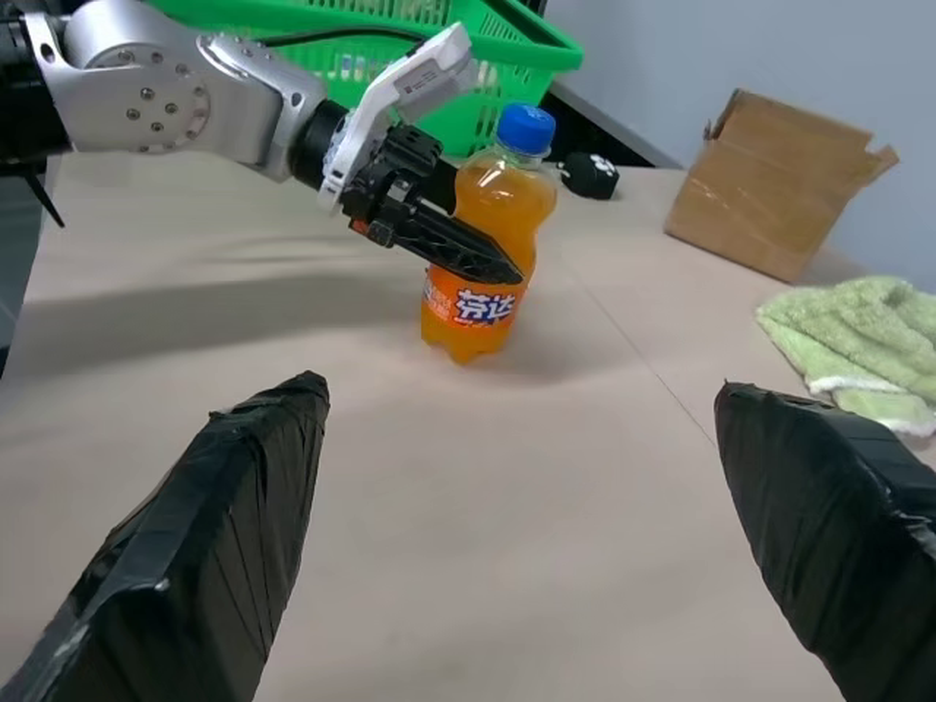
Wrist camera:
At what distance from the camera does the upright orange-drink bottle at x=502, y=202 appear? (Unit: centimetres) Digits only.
30.1

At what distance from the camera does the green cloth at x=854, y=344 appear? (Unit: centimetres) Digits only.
41.2

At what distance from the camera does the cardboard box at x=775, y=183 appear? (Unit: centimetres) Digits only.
50.5

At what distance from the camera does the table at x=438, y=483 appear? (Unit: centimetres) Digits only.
28.9

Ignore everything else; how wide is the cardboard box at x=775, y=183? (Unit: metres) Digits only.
0.131

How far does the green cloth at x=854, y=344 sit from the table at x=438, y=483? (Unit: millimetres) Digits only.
328

